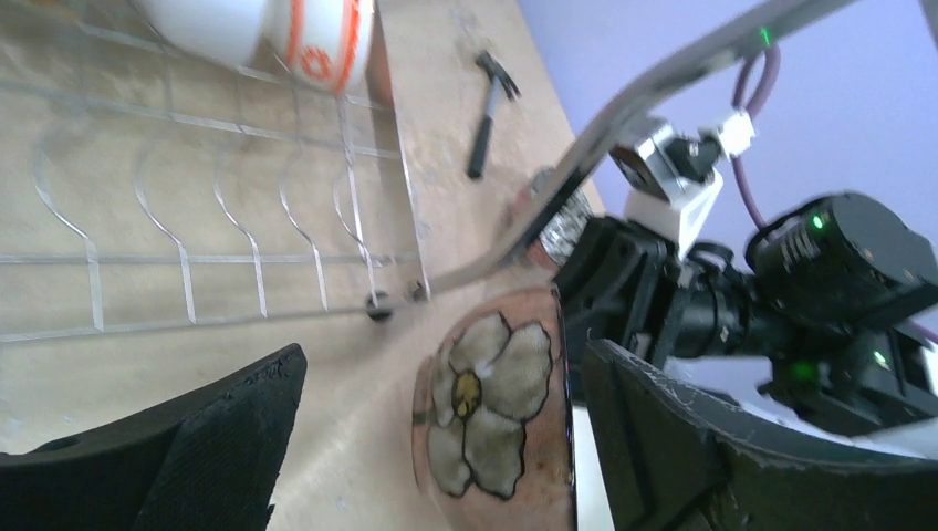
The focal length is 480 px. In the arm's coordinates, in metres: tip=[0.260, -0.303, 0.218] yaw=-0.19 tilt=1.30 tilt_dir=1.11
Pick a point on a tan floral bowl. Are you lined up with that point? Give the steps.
Tan floral bowl: pixel (493, 419)
Where the gripper would land, going straight down: (224, 398)
Gap right in the picture ≈ 0.036 m
Gap up in the picture ≈ -0.019 m
Picture right, in the arm's axes = (cos(yaw), sin(yaw)) = (cos(-0.19), sin(-0.19)) = (0.982, -0.189)
Picture up, in the arm's axes = (-sin(yaw), cos(yaw)) = (0.189, 0.982)
Move = gap right × picture right + gap up × picture up = 0.036 × (0.982, -0.189) + (-0.019) × (0.189, 0.982) = (0.032, -0.025) m
New position = tip + move = (0.260, -0.303) + (0.032, -0.025) = (0.292, -0.328) m
Length of the move = √(0.032² + (-0.025)²) = 0.041 m
Lined up (within 0.02 m)? 0.041 ≥ 0.02, so no
